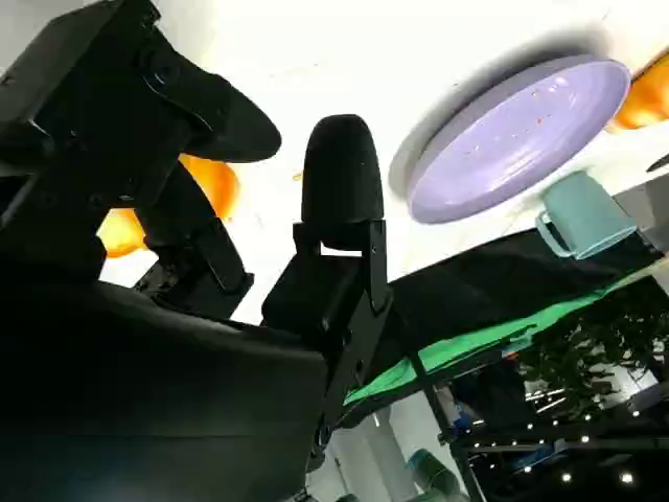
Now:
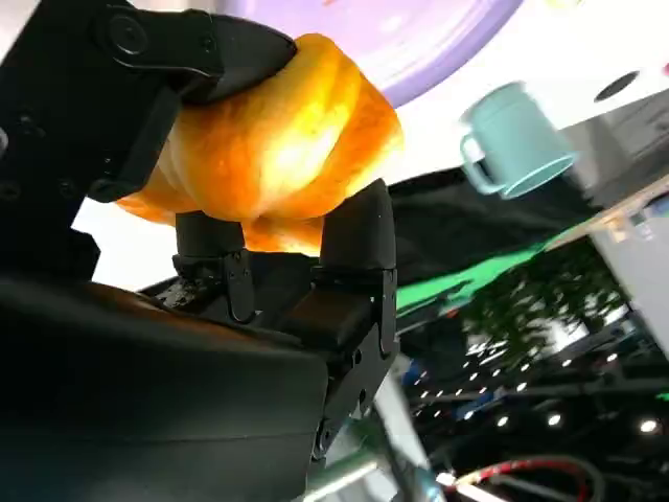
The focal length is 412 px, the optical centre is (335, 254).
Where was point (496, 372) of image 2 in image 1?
[556, 422]
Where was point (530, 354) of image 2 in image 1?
[594, 401]
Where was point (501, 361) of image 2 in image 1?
[561, 409]
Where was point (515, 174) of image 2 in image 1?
[584, 241]
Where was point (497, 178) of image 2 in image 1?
[570, 243]
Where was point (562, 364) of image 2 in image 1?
[632, 414]
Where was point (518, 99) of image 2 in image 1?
[586, 183]
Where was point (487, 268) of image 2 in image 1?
[550, 313]
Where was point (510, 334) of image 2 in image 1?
[570, 379]
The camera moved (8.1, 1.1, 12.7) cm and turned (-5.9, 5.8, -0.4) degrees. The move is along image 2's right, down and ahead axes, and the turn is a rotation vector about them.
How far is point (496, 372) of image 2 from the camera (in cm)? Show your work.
In image 1: (556, 422)
Lens distortion: small
Without the rotation = (556, 422) rotated by (5.9, -5.8, 0.4) degrees = (497, 369)
Disparity in y = 369 − 372 = -3 px, too small to triangulate
Depth ≈ 418.1 cm
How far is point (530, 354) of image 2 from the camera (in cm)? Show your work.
In image 1: (594, 401)
Lens distortion: small
Without the rotation = (594, 401) rotated by (5.9, -5.8, 0.4) degrees = (532, 350)
Disparity in y = 350 − 354 = -4 px, too small to triangulate
Depth ≈ 398.7 cm
